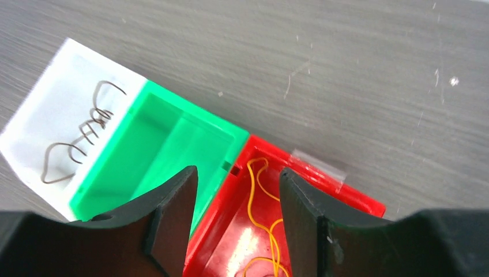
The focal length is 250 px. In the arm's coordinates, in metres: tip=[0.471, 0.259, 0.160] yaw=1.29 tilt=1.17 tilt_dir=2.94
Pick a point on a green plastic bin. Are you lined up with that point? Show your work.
Green plastic bin: at (170, 135)
Where the gripper would land, going straight down: (254, 187)
Gap right in the picture ≈ -0.109 m
Gap up in the picture ≈ 0.070 m
Picture right, in the arm's axes = (cos(yaw), sin(yaw)) = (cos(1.29), sin(1.29)) = (0.277, 0.961)
Picture up, in the arm's axes = (-sin(yaw), cos(yaw)) = (-0.961, 0.277)
Move = gap right * picture right + gap up * picture up = -0.109 * (0.277, 0.961) + 0.070 * (-0.961, 0.277) = (-0.097, -0.085) m
Goal = tip + move = (0.471, 0.259) + (-0.097, -0.085) = (0.374, 0.174) m
Distance to move = sqrt((-0.097)^2 + (-0.085)^2) = 0.129 m
Lined up (within 0.02 m)? 0.129 >= 0.02, so no
